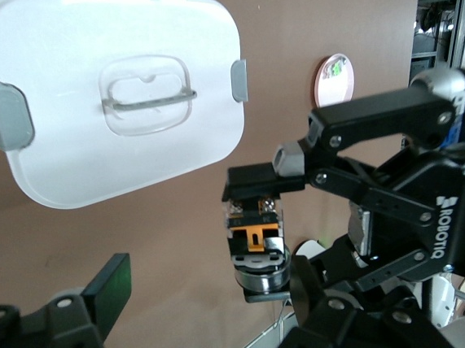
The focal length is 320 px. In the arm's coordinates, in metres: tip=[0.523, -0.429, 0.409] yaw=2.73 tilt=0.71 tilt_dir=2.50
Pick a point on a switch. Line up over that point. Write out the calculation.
Switch: pixel (253, 238)
Spot straight below the gripper: (73, 172)
Error right in the image ~ 0.017 m
Error up in the image ~ 0.022 m (as if seen from straight overhead; perspective puts the point's pixel below the landing spot)
Image right, in the arm's axes = (cos(yaw), sin(yaw)) = (cos(2.73), sin(2.73)) = (-0.916, 0.400)
Image up, in the arm's axes = (-sin(yaw), cos(yaw)) = (-0.400, -0.916)
Move = error right * image right + error up * image up = 0.017 * (-0.916, 0.400) + 0.022 * (-0.400, -0.916) = (-0.024, -0.013) m
New position = tip + move = (0.523, -0.429) + (-0.024, -0.013) = (0.499, -0.442) m
Length of the move = sqrt((-0.024)**2 + (-0.013)**2) = 0.027 m
Already lined up (within 0.02 m)? 0.027 >= 0.02, so no
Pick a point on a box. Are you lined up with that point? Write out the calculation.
Box: pixel (113, 93)
Spot straight below the gripper: (73, 172)
Error right in the image ~ 0.054 m
Error up in the image ~ 0.088 m
Image right, in the arm's axes = (cos(yaw), sin(yaw)) = (cos(2.73), sin(2.73)) = (-0.916, 0.400)
Image up, in the arm's axes = (-sin(yaw), cos(yaw)) = (-0.400, -0.916)
Move = error right * image right + error up * image up = 0.054 * (-0.916, 0.400) + 0.088 * (-0.400, -0.916) = (-0.085, -0.059) m
New position = tip + move = (0.523, -0.429) + (-0.085, -0.059) = (0.438, -0.488) m
Length of the move = sqrt((-0.085)**2 + (-0.059)**2) = 0.103 m
Lined up (within 0.02 m)? 0.103 >= 0.02, so no
